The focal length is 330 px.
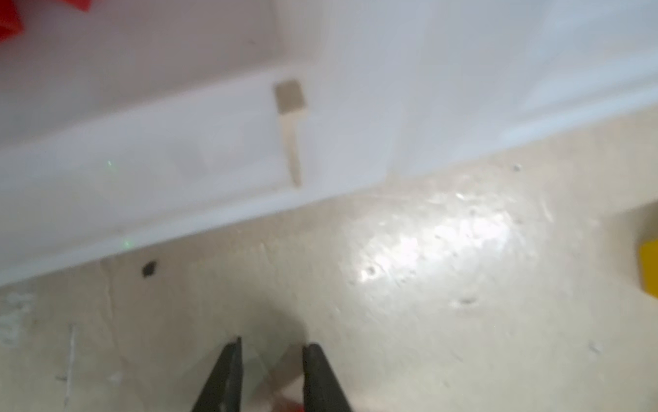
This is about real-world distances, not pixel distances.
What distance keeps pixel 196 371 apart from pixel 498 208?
0.319ft

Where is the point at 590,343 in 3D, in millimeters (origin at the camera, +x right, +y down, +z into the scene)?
(76, 37, 116)

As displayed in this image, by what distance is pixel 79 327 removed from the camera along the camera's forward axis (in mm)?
88

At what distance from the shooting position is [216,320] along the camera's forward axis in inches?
3.73

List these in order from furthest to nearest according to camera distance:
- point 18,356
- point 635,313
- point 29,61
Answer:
point 635,313 → point 18,356 → point 29,61

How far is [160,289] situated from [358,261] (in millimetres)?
57

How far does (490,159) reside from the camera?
0.317ft

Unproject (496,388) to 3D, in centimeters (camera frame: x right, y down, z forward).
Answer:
(4.9, 5.1, 11.5)

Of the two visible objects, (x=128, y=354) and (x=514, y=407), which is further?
(x=514, y=407)

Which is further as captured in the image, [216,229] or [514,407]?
[514,407]

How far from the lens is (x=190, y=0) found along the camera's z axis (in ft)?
0.23

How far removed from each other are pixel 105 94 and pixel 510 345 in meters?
0.13

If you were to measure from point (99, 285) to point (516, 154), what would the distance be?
0.12m

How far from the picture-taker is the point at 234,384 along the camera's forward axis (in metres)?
0.09

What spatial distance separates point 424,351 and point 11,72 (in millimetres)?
133

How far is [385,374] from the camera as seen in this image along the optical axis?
10.8 cm

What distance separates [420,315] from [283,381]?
0.04 m

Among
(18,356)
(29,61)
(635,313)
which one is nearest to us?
(29,61)

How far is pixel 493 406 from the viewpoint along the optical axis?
4.60 inches

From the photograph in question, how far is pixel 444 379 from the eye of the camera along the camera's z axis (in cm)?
11.2

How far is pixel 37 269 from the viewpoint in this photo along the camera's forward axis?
8.1 centimetres

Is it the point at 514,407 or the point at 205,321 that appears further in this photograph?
the point at 514,407

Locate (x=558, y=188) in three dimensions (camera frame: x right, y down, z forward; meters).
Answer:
(0.062, -0.005, 0.102)
